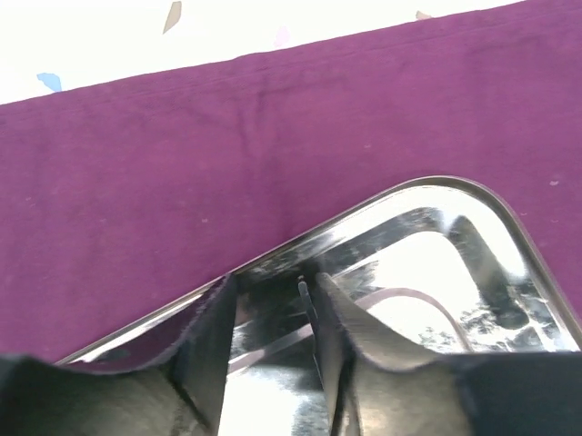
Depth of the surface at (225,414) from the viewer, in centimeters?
Its depth is about 15.3 centimeters.
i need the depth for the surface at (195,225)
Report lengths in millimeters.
Maybe 153 millimeters.
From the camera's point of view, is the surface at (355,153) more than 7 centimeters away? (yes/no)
yes
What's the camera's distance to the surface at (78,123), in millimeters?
Looks like 158 millimeters.
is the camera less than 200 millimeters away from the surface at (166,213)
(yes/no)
yes
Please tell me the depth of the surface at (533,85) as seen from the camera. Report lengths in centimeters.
14.2 centimeters from the camera.
